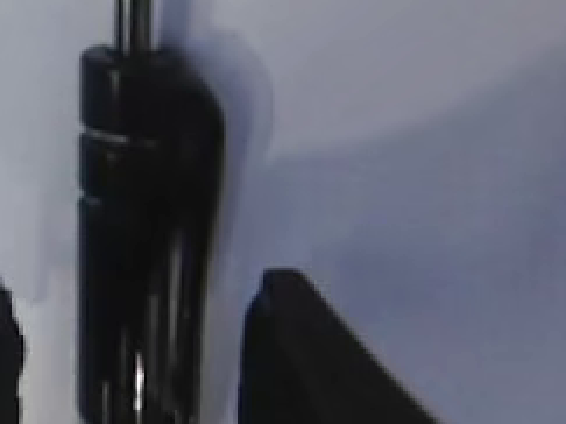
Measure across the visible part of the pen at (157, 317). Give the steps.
Actual span ≈ 1.4 cm
Endpoints: (79, 316), (200, 318)
Span in the image = sqrt((200 - 79)^2 + (318 - 316)^2) = 121 px
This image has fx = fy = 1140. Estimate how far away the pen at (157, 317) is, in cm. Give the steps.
Depth = focal length * actual span / span in the image = 1140 * 1.4 / 121 = 13.2 cm
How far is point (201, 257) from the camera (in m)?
0.13
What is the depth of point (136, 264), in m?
0.12
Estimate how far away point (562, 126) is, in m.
0.12
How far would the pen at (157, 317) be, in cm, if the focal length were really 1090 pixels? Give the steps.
Depth = focal length * actual span / span in the image = 1090 * 1.4 / 121 = 12.6 cm
